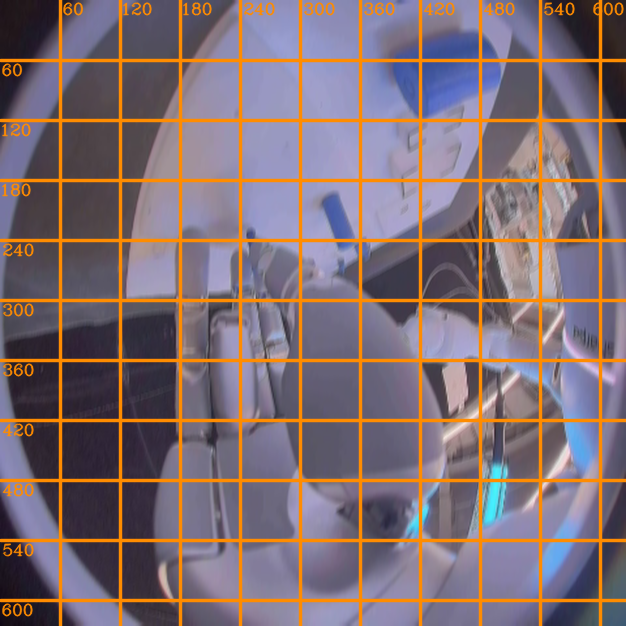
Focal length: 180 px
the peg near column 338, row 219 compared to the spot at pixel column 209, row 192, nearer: the spot at pixel column 209, row 192
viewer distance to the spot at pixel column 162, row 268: 13.6 cm
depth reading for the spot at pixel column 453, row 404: 92.8 cm
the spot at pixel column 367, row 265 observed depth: 51.4 cm
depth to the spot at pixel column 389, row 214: 22.4 cm
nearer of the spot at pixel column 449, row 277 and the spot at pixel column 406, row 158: the spot at pixel column 406, row 158
